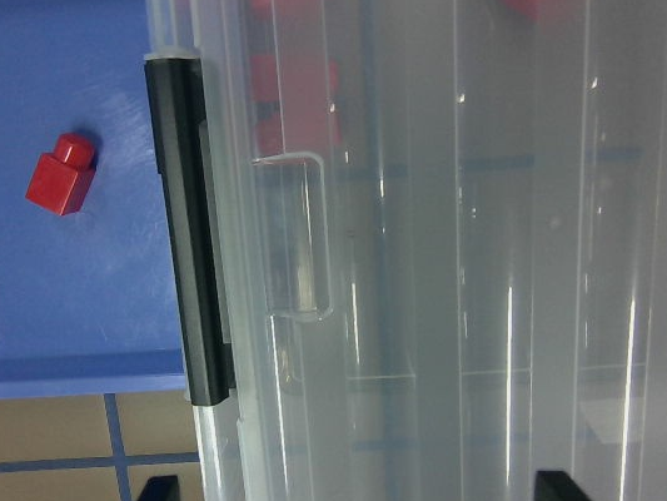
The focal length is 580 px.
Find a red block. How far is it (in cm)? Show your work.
Position in the image: (64, 172)
Endpoints: (49, 209), (79, 136)
Apparent size = √((79 − 49)² + (209 − 136)²) = 79 px
Physical size ≈ 5.9 cm
Depth = focal length × physical size ÷ apparent size = 580 × 5.9 ÷ 79 = 43.3 cm
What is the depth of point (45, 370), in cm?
48.0
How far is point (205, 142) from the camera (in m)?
0.281
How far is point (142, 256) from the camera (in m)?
0.468
